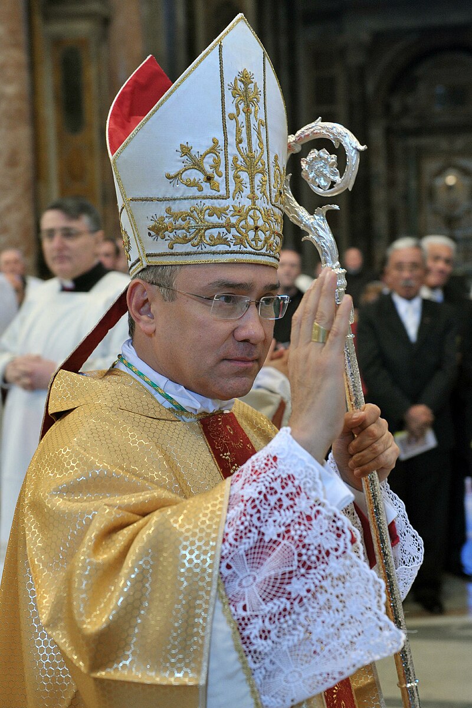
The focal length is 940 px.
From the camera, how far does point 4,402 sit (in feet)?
17.0

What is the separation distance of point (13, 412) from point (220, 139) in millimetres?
3180

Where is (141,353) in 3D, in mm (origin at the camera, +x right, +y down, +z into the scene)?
(-194, -1, 1929)

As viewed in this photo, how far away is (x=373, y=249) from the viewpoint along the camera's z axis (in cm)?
1530

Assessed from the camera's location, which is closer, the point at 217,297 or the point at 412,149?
the point at 217,297

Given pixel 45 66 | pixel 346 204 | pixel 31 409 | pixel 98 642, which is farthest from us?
pixel 346 204

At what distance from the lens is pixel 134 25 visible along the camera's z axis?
8555mm

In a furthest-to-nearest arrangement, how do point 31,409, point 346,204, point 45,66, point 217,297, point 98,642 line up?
point 346,204 > point 45,66 > point 31,409 > point 217,297 > point 98,642

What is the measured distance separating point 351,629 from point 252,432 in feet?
2.46

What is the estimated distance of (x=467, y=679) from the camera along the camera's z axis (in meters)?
4.08

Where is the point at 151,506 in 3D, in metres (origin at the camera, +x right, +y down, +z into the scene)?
(-0.14, 0.26, 1.59)

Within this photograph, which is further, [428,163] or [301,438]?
[428,163]

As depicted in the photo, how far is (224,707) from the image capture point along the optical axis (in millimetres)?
1465

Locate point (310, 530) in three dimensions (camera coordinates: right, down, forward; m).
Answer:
(0.12, 0.28, 1.47)

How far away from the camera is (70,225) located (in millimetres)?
4586

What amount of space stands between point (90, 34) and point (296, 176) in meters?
6.59

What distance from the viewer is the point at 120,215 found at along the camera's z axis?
2.00 metres

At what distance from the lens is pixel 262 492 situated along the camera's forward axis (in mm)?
1495

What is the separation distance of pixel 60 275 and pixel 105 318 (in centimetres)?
291

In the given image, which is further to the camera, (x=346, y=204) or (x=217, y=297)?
(x=346, y=204)

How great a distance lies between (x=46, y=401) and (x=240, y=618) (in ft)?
2.12

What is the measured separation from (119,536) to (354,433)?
1.88 feet

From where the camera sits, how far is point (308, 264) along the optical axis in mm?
14430
